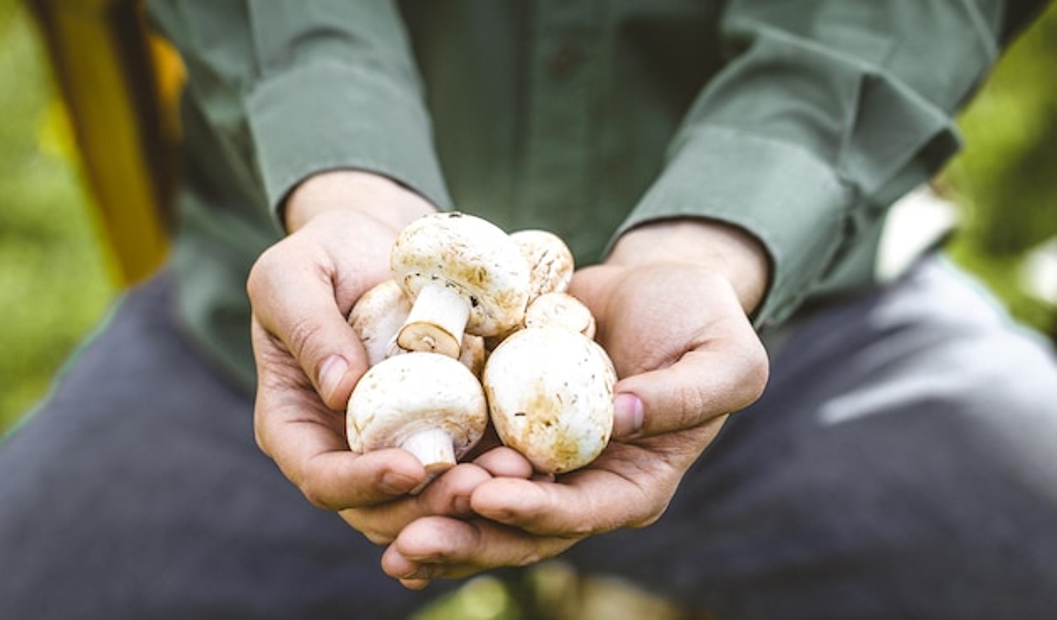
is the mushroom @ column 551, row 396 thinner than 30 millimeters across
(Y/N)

N.

